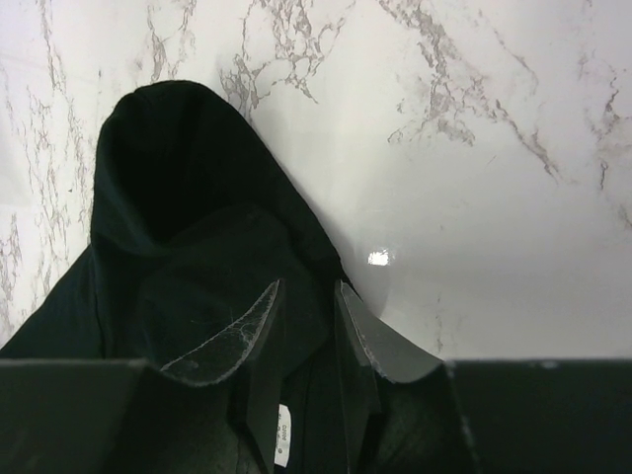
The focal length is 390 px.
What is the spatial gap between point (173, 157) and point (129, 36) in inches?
5.49

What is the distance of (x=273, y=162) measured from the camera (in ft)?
0.607

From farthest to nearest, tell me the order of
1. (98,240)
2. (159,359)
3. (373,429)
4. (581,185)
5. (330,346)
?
(159,359)
(98,240)
(330,346)
(581,185)
(373,429)

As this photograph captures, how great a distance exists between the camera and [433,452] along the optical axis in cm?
4.1

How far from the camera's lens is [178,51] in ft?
0.750

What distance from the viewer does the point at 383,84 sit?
0.514 ft

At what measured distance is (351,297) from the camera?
123 mm

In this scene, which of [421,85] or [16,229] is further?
[16,229]

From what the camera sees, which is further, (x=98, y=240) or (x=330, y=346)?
(x=98, y=240)

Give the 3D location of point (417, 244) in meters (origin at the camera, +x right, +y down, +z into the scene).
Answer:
(0.040, 0.003, 0.151)

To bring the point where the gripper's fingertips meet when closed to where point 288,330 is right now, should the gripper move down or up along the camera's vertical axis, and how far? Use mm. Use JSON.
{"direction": "down", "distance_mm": 21}

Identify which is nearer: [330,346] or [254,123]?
[330,346]

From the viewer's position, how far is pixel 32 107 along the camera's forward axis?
0.348 metres

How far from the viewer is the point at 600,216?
0.388 feet

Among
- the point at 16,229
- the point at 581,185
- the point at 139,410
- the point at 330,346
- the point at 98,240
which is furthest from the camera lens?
the point at 16,229

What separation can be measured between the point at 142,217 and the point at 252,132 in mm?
65

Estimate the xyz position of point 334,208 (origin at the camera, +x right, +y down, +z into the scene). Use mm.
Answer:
(9, -13, 172)

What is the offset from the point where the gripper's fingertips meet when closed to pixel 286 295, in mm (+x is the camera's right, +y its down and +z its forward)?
(-10, 5, 25)

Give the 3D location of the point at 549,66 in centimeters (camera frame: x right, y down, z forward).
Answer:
(7.7, -5.6, 12.4)

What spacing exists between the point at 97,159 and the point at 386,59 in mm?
124

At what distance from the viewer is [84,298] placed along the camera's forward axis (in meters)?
0.254

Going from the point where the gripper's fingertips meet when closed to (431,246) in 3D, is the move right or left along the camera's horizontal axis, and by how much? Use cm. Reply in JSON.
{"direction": "right", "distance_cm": 4.7}

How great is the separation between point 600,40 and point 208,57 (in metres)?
0.180

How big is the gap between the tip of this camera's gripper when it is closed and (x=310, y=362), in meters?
0.045

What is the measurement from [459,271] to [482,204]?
2.5cm

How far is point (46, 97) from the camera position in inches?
12.97

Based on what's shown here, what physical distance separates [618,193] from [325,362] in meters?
0.125
